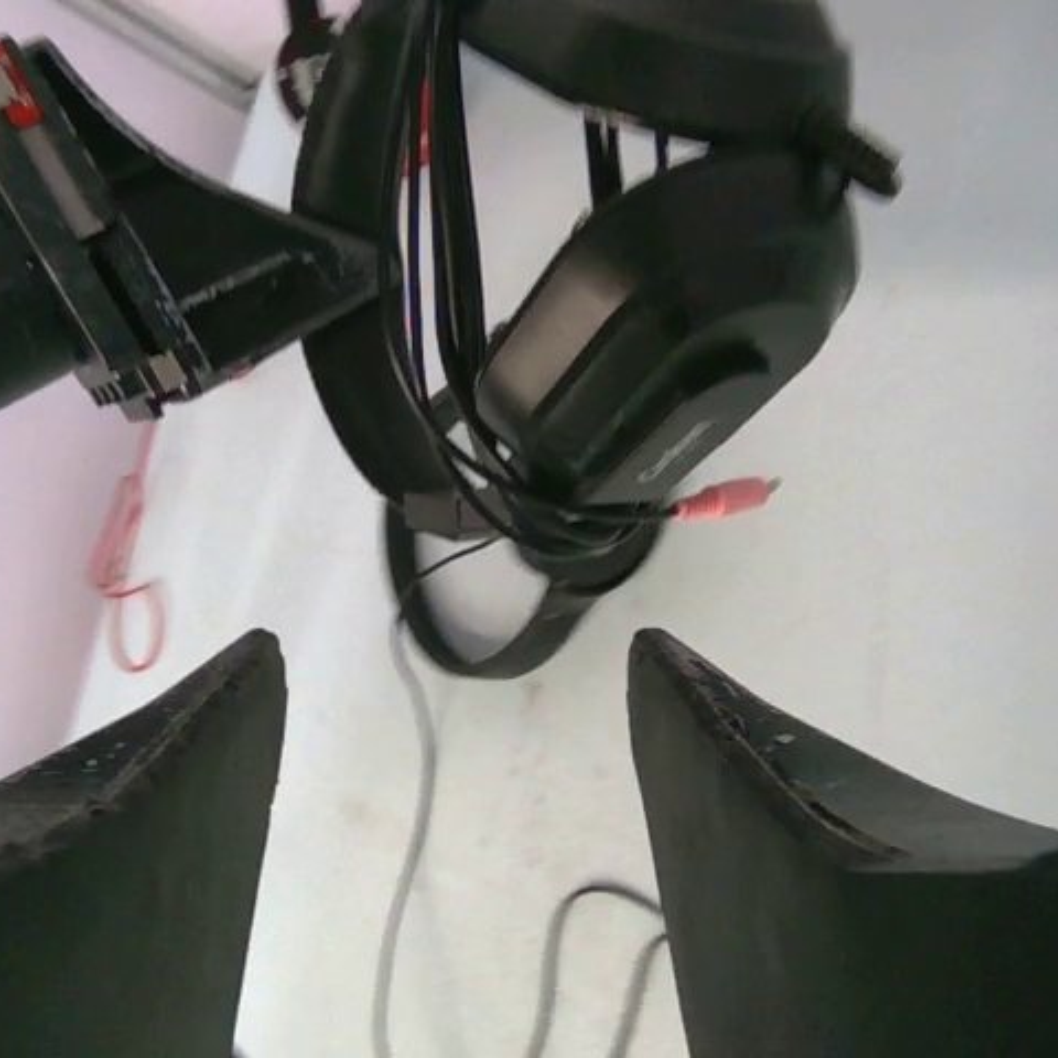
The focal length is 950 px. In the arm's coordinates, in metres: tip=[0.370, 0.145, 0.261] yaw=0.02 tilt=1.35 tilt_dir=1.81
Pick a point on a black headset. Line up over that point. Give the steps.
Black headset: at (673, 318)
Spot straight below the gripper: (1001, 774)
Offset right in the image ≈ 0.026 m (as if seen from straight overhead; perspective puts the point's pixel left of the landing spot)
Offset up in the image ≈ 0.062 m
Image right, in the arm's axes = (cos(yaw), sin(yaw)) = (cos(0.02), sin(0.02)) = (1.000, 0.020)
Image up, in the arm's axes = (-sin(yaw), cos(yaw)) = (-0.020, 1.000)
Move = offset right × image right + offset up × image up = 0.026 × (1.000, 0.020) + 0.062 × (-0.020, 1.000) = (0.025, 0.063) m
Target = tip + move = (0.370, 0.145) + (0.025, 0.063) = (0.395, 0.208) m
Distance to move = √(0.025² + 0.063²) = 0.068 m
Already lined up (within 0.02 m)? 0.068 ≥ 0.02, so no
